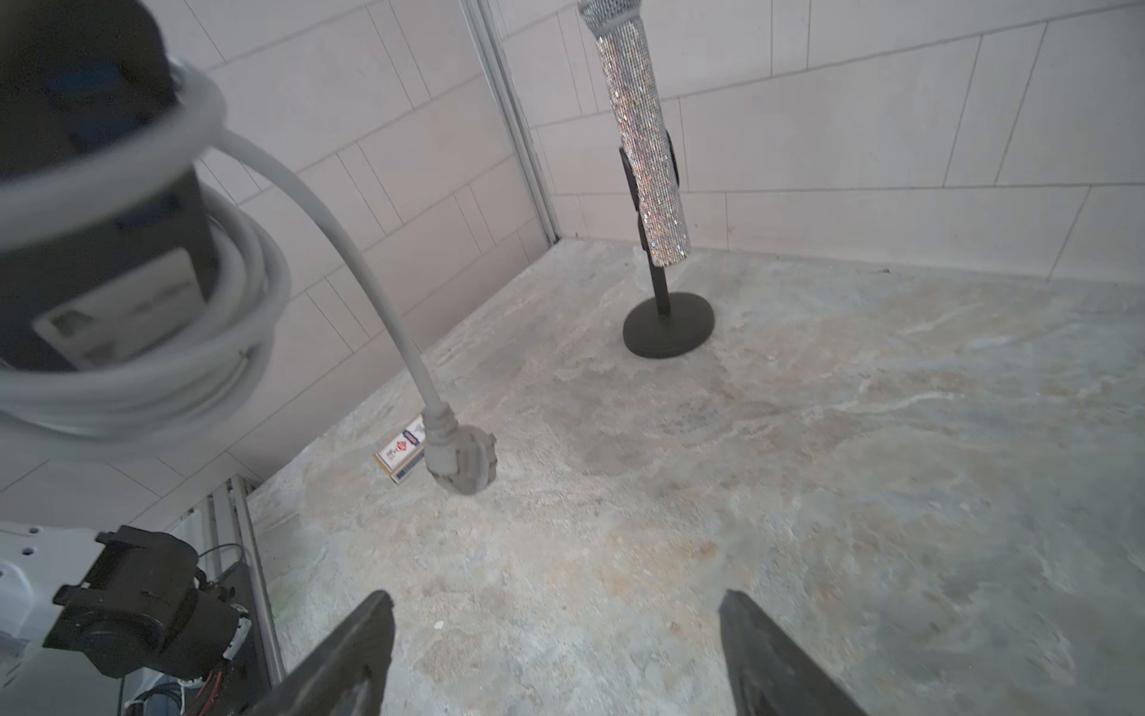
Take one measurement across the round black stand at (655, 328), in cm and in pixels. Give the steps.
Real size: about 11.3 cm
Edges: (623, 337), (713, 314)
Size in the image = sqrt((713 - 623)^2 + (337 - 314)^2) = 93 px
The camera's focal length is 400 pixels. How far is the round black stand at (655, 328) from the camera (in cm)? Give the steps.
Depth = focal length * real size / size in the image = 400 * 11.3 / 93 = 48.6 cm
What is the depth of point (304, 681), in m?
0.067
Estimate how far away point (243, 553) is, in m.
0.511
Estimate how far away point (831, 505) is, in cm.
31.1
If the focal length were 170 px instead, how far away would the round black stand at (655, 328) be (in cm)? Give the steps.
Depth = focal length * real size / size in the image = 170 * 11.3 / 93 = 20.7 cm
